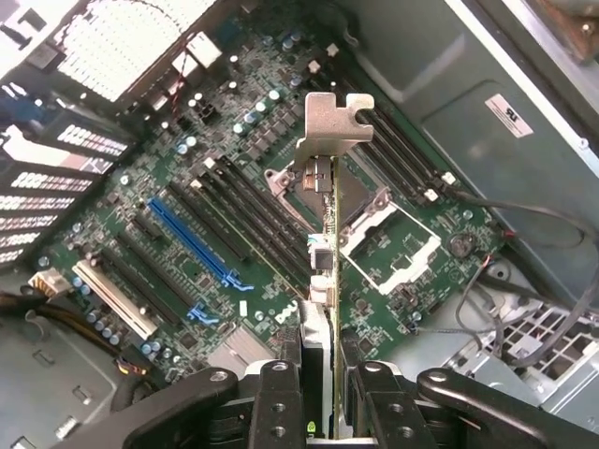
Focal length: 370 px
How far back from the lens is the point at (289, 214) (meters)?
0.319
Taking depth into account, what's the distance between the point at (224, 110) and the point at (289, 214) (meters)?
0.105
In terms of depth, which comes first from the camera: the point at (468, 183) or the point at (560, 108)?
point at (560, 108)
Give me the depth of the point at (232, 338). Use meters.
0.316
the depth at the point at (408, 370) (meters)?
0.341
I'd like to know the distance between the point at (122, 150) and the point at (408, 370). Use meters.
0.318
